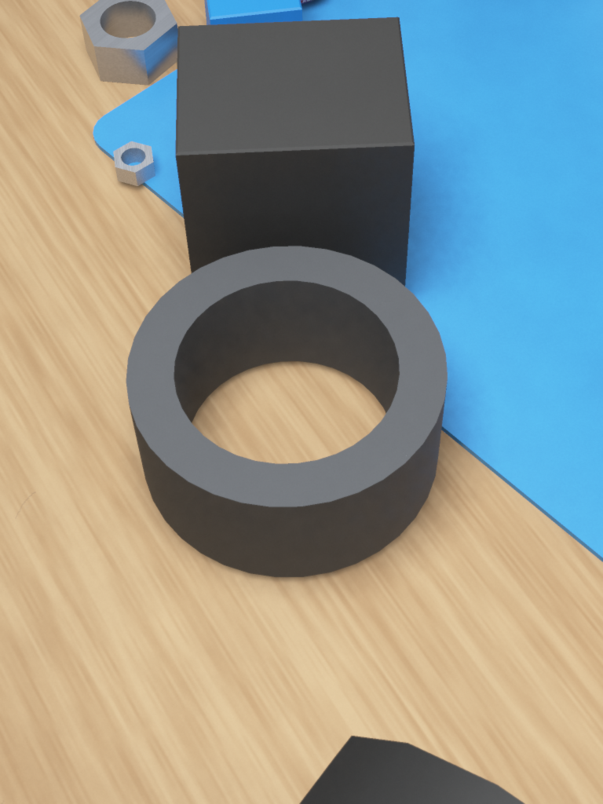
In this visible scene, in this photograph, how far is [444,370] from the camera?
45.6 cm

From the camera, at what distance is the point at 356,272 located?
0.480m

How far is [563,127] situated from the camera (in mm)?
586

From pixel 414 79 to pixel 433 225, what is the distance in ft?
0.284

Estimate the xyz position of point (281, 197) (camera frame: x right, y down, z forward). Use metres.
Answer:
(-0.007, -0.072, 0.481)

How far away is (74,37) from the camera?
0.629m

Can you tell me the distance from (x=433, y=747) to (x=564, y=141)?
275 mm

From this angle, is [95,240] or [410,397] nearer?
[410,397]

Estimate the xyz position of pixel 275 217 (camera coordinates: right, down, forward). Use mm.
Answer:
(-9, -67, 489)

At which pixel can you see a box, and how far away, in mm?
[295, 139], 464 mm

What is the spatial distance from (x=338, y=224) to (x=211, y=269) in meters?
0.050

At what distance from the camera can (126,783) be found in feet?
1.409

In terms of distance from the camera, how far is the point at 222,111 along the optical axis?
472 mm

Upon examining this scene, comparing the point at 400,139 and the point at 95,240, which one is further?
the point at 95,240

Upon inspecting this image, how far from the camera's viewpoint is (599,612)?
46.0 centimetres

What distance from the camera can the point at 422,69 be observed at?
0.609 m

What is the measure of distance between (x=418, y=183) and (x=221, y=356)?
5.06 inches

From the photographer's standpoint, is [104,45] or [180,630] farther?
[104,45]
